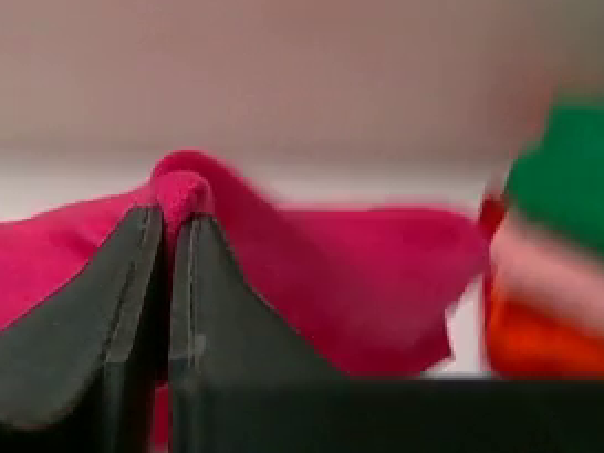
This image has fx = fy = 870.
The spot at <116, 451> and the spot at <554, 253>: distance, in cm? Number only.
59.6

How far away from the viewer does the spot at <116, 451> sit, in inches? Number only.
3.3

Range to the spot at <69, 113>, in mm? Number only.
860

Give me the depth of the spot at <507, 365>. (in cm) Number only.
68.5

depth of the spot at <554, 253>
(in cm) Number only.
64.6

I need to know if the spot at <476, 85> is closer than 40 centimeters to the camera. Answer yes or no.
no

